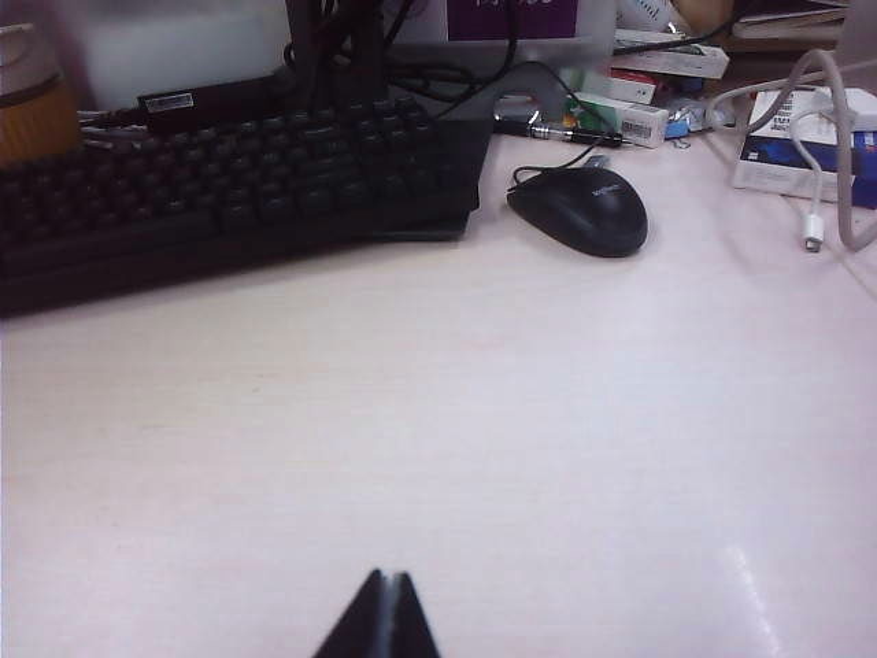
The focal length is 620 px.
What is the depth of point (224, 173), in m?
0.41
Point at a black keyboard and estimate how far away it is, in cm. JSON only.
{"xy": [226, 185], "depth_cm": 40.4}
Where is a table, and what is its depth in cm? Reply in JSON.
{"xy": [452, 439], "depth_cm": 27.9}
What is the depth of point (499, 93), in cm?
57.7
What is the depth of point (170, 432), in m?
0.29
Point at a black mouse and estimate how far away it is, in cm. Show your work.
Location: (583, 209)
Endpoints: (529, 178), (645, 236)
Apparent size = √((645 - 529)² + (236 - 178)²) = 130 px
True size ≈ 9.0 cm
Distance from the camera = focal length × true size / apparent size = 620 × 9.0 / 130 = 42.9 cm
